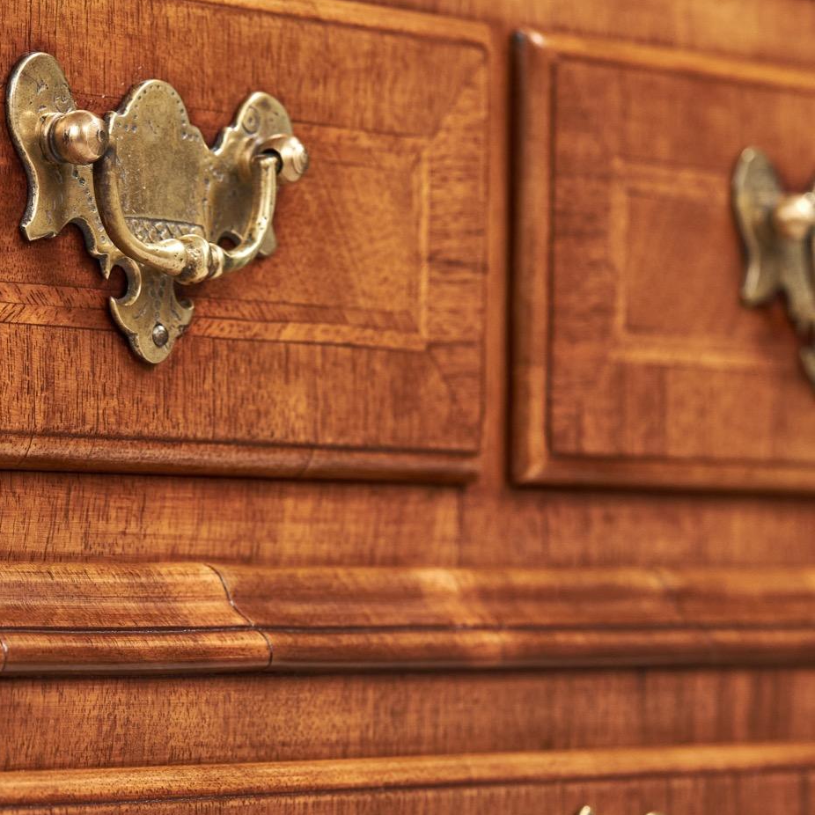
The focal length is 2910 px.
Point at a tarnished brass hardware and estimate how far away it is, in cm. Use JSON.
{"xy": [150, 188], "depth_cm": 68.8}
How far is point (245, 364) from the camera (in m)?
0.706
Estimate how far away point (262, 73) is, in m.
0.708
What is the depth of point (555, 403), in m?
0.754
